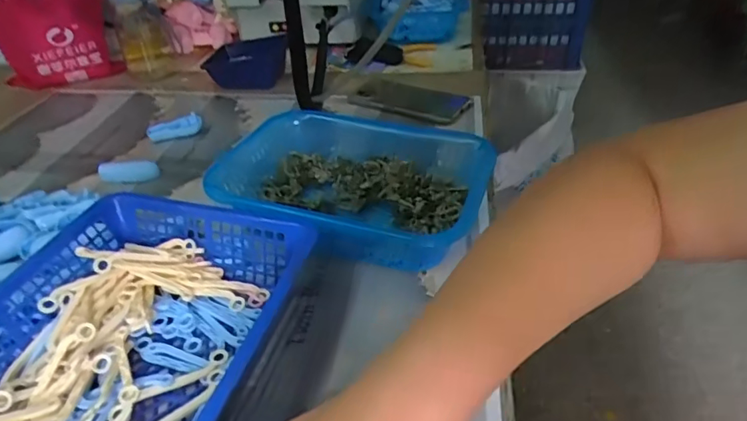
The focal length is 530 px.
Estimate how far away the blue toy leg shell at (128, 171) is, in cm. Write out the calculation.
Endpoints: (98, 174), (160, 170)
Actual size ≈ 7.2 cm
Size in the image = √((160 − 98)² + (174 − 170)²) = 62 px
Depth = focal length × actual size / size in the image = 530 × 7.2 / 62 = 61.5 cm
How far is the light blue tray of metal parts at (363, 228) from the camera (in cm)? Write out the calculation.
Endpoints: (208, 169), (480, 208)
Actual size ≈ 27.7 cm
Size in the image = √((480 − 208)² + (208 − 169)²) = 275 px
Depth = focal length × actual size / size in the image = 530 × 27.7 / 275 = 53.4 cm
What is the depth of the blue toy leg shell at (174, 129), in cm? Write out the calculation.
Endpoints: (149, 138), (202, 120)
Actual size ≈ 7.4 cm
Size in the image = √((202 − 149)² + (138 − 120)²) = 56 px
Depth = focal length × actual size / size in the image = 530 × 7.4 / 56 = 70.0 cm
